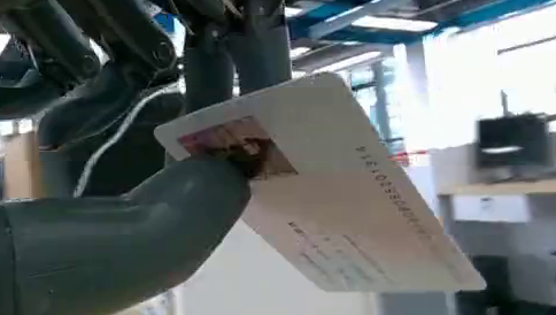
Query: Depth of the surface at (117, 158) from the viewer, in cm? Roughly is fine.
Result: 49
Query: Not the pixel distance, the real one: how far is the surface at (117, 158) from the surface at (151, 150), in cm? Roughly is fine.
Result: 3
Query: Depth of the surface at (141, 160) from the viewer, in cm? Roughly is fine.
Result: 50
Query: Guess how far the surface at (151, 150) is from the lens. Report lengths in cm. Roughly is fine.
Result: 50
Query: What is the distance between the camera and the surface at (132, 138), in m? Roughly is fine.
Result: 0.49
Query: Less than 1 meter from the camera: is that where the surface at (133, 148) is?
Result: yes
